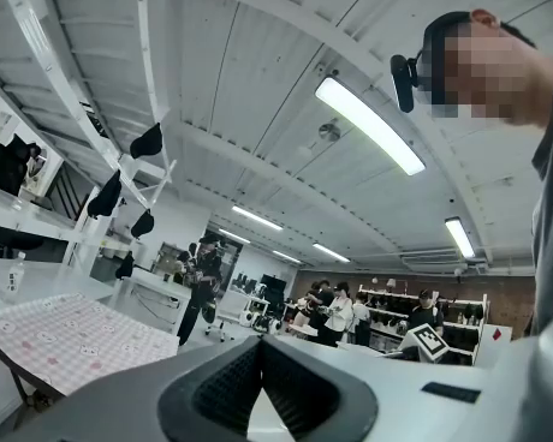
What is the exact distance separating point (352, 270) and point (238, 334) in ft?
11.007

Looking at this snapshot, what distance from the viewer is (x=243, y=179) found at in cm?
331.2

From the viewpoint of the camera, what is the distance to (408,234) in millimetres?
3048

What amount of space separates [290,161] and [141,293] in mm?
3569

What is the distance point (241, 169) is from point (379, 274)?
4.045 metres

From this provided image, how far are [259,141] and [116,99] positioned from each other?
177.2 cm

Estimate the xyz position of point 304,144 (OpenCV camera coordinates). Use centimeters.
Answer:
(35.6, -94.4, 219.6)

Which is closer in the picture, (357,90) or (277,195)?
(357,90)

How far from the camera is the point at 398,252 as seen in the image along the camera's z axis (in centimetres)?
355.4

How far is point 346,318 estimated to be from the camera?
2.569 metres

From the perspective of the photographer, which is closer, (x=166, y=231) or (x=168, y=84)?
(x=168, y=84)

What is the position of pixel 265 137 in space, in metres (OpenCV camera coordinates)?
(-0.132, -1.087, 2.278)

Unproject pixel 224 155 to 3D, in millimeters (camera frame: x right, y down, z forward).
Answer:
(-746, -973, 2540)

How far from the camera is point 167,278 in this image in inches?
70.15

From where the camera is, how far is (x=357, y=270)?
15.126 feet

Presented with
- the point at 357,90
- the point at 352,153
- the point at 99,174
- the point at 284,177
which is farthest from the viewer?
the point at 284,177

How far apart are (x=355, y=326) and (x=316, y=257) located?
199.4 cm

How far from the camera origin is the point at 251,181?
3.294 m

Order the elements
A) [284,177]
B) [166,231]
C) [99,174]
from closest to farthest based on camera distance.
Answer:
[99,174], [284,177], [166,231]

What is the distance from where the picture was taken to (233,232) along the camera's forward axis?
442.9 cm

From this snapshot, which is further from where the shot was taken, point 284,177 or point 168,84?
point 284,177

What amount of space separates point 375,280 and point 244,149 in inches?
159.96

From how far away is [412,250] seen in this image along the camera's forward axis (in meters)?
3.449
